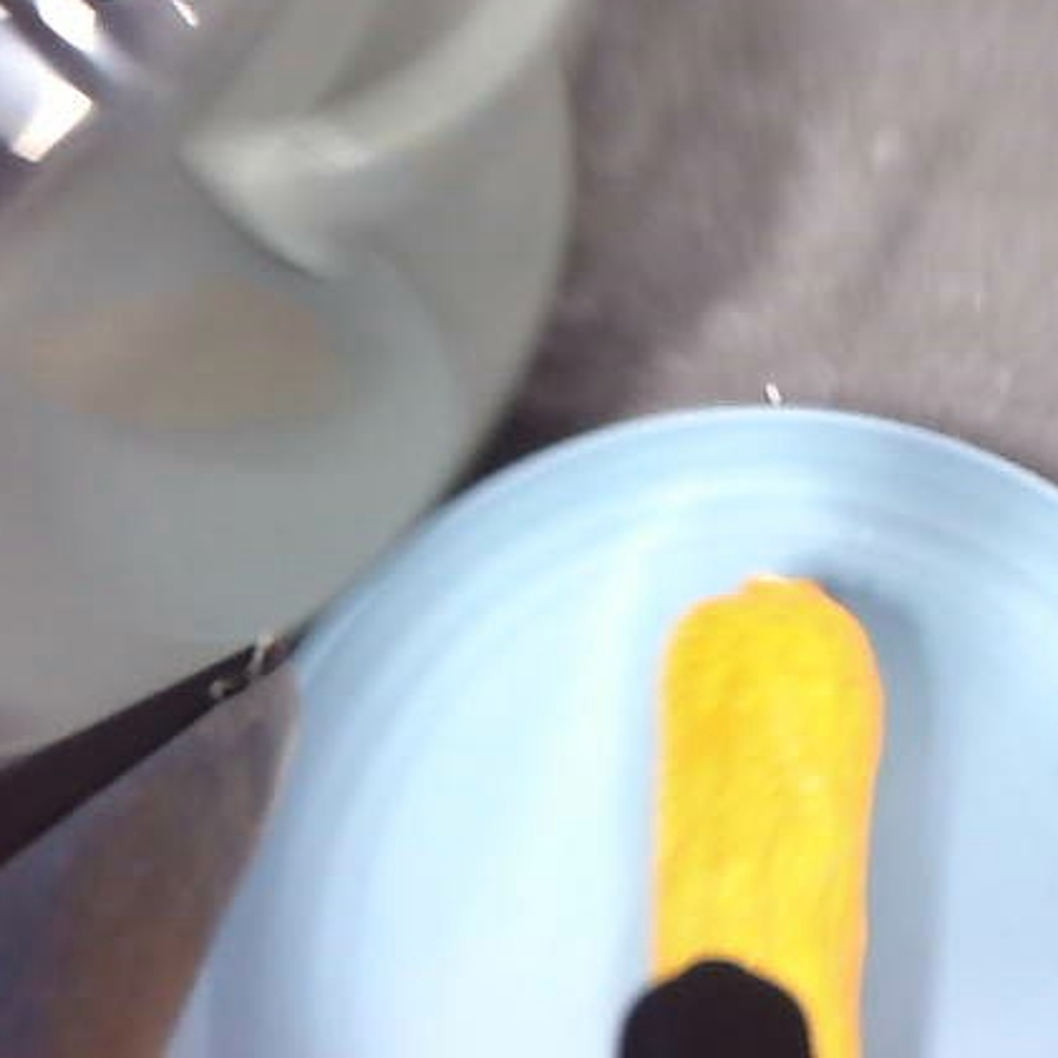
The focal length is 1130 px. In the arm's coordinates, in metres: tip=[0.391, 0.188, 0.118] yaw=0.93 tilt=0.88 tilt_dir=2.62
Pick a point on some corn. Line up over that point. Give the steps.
Corn: at (767, 784)
Going straight down, the gripper lands at: (746, 794)
Offset right in the image ≈ 0.004 m
Offset up in the image ≈ 0.002 m
Image right, in the arm's axes = (cos(yaw), sin(yaw)) = (cos(0.93), sin(0.93)) = (0.598, 0.802)
Image up, in the arm's axes = (-sin(yaw), cos(yaw)) = (-0.802, 0.598)
Move = offset right · image right + offset up · image up = 0.004 · (0.598, 0.802) + 0.002 · (-0.802, 0.598) = (0.001, 0.004) m
Target = tip + move = (0.391, 0.188) + (0.001, 0.004) = (0.392, 0.192) m
Length of the move = √(0.001² + 0.004²) = 0.004 m
Already lined up (within 0.02 m)? 0.004 < 0.02, so yes
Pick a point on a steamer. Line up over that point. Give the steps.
Steamer: at (253, 353)
Going straight down, the gripper lands at: (746, 794)
Offset right in the image ≈ -0.070 m
Offset up in the image ≈ 0.056 m
Image right, in the arm's axes = (cos(yaw), sin(yaw)) = (cos(0.93), sin(0.93)) = (0.598, 0.802)
Image up, in the arm's axes = (-sin(yaw), cos(yaw)) = (-0.802, 0.598)
Move = offset right · image right + offset up · image up = -0.070 · (0.598, 0.802) + 0.056 · (-0.802, 0.598) = (-0.087, -0.023) m
Target = tip + move = (0.391, 0.188) + (-0.087, -0.023) = (0.304, 0.165) m
Length of the move = √((-0.087)² + (-0.023)²) = 0.090 m
Already lined up (within 0.02 m)? 0.090 ≥ 0.02, so no
